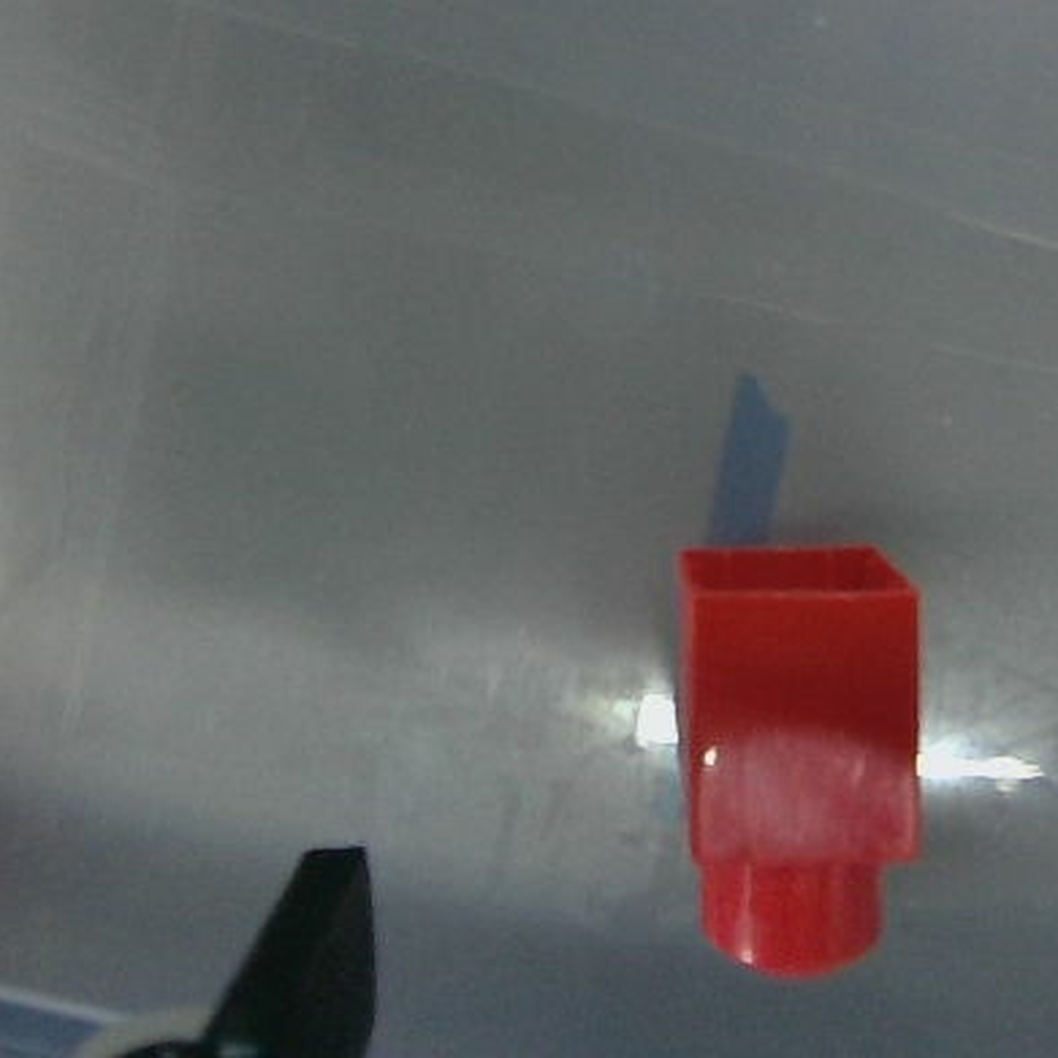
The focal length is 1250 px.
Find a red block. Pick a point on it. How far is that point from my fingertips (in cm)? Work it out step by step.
Where the fingertips would meet: pixel (752, 862), depth ≈ 16.0 cm
Red block: pixel (801, 636), depth ≈ 16.7 cm
Ahead = object depth - fingertip depth = 16.7 - 16.0 = 0.7 cm
Right of the fingertips ≈ 0.7 cm
Down from the fingertips ≈ -2.8 cm
Distance = √(ahead² + right² + down²) = √(0.7² + 0.7² + (-2.8)²) = 3.0 cm
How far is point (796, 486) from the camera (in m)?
0.200
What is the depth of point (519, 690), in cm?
20.2
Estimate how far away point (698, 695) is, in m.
0.167
